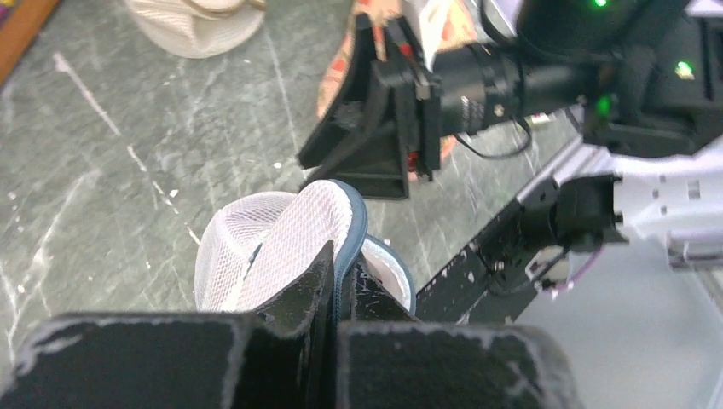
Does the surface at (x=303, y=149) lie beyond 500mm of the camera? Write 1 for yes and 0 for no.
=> 0
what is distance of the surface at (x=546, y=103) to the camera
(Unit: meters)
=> approx. 0.23m
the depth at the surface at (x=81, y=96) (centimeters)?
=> approx. 36cm
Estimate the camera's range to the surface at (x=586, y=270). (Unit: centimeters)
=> approx. 57cm
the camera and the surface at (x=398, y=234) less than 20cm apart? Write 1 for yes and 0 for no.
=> 0
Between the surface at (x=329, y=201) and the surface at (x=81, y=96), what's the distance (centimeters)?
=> approx. 34cm
